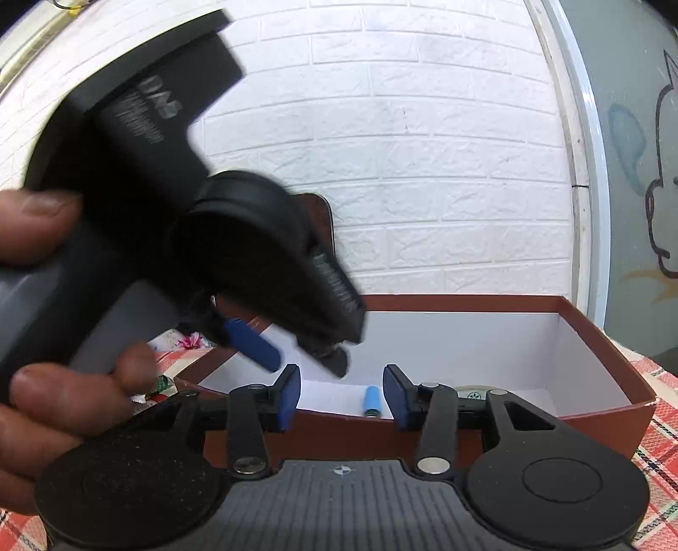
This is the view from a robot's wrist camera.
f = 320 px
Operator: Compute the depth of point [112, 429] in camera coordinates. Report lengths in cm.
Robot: 6.3
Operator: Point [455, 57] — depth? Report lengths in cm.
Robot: 44.6
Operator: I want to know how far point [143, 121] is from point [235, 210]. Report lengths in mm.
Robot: 38
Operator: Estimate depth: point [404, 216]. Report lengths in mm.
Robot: 501
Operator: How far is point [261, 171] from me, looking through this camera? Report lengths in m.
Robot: 0.481
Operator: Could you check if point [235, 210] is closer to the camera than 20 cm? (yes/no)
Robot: yes
